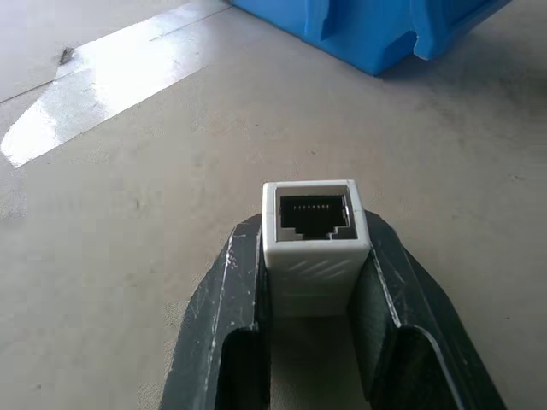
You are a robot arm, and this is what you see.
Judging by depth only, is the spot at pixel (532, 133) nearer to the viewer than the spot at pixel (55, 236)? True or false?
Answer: False.
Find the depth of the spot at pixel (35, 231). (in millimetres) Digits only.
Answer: 106
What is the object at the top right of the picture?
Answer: Part of a blue plastic bin
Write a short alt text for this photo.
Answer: A black gripper holds a small white network connector above a plain, light-coloured surface.
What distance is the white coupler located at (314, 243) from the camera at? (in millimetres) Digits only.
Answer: 67
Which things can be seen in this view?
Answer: White connector, black gripper fingers, blue plastic object, shiny strip of tape, greyish-beige surface
